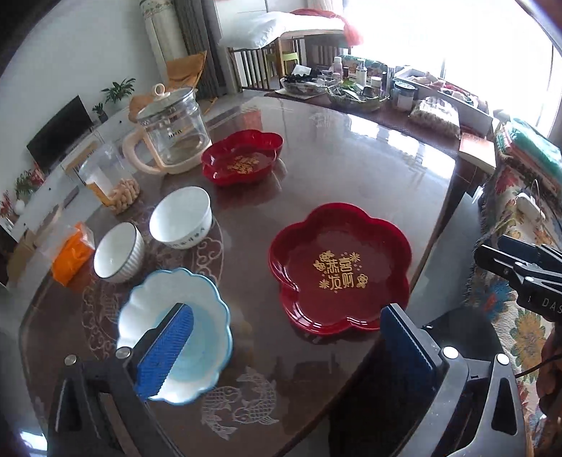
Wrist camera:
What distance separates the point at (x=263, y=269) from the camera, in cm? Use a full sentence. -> From where the picture was taken, the point at (x=263, y=269) is about 30.9 cm away.
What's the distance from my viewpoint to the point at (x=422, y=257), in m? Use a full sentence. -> Along the camera's viewing axis, the point at (x=422, y=257) is 0.283 m out.
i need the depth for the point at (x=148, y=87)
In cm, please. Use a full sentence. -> Looking through the camera, the point at (x=148, y=87) is about 193.3 cm away.
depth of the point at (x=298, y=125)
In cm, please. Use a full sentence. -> The point at (x=298, y=125) lies at roughly 54.7 cm from the camera.
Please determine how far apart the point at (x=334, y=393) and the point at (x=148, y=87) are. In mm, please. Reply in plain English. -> Straight-line distance, the point at (x=334, y=393) to the point at (x=148, y=87): 3102 mm.
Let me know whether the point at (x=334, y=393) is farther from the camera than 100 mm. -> Yes
